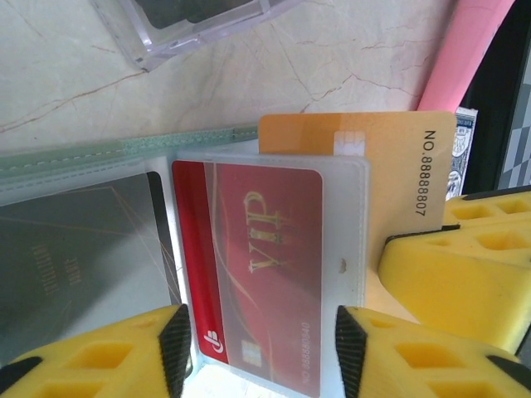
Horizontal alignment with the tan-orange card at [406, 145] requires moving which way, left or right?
Hmm, right.

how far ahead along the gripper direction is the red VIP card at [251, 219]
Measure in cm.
Roughly 2.2 centimeters ahead of the tips.

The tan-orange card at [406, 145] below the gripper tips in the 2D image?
No.

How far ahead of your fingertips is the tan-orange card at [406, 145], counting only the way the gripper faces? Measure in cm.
I'd say 1.8 centimeters.

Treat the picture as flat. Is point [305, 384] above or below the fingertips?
Point [305, 384] appears below the fingertips in the picture.

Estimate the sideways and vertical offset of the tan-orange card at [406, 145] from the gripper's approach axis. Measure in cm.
It's 3.9 centimeters to the right and 4.7 centimeters up.

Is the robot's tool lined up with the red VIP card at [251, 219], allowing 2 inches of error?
Yes

